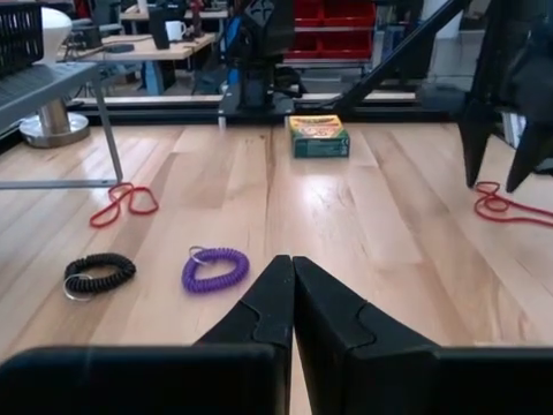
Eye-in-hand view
To find the purple coil at (216, 254) in the image after spotting the black coil at (83, 286), should I look right or left? right
Passing an item from the spot of the black coil at (83, 286) to the spot of the purple coil at (216, 254), which image direction does it move: left or right? right
